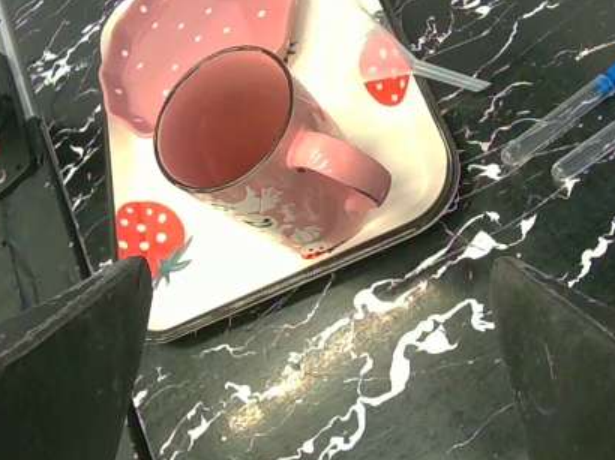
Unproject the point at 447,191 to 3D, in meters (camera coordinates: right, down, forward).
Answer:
(0.084, -0.023, 0.349)

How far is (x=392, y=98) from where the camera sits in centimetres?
40.3

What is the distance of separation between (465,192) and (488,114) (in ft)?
0.182

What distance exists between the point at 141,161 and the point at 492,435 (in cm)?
34.0

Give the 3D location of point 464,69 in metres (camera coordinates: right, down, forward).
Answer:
(0.107, -0.109, 0.390)

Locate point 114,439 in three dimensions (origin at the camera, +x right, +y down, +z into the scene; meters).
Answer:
(-0.041, 0.045, 0.129)

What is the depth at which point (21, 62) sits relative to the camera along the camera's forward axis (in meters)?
0.643

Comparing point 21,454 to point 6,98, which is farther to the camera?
point 6,98

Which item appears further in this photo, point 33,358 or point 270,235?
point 270,235

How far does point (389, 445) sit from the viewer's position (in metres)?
0.333

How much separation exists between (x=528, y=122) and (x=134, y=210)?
0.305 meters

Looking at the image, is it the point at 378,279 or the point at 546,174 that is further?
the point at 378,279

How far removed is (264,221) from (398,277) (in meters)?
0.093

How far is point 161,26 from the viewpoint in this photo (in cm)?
53.1

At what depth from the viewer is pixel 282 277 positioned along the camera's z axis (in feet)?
1.275

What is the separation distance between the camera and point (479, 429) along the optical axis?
1.030 feet

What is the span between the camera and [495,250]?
0.341 metres

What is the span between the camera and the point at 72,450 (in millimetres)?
107

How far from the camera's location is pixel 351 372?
35.6 centimetres

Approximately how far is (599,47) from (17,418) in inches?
14.71

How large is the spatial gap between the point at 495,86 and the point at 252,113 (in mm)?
159

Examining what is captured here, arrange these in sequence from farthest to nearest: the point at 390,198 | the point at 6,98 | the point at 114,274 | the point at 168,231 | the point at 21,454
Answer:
the point at 6,98 > the point at 168,231 > the point at 390,198 > the point at 114,274 > the point at 21,454

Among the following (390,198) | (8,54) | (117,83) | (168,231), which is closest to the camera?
(390,198)
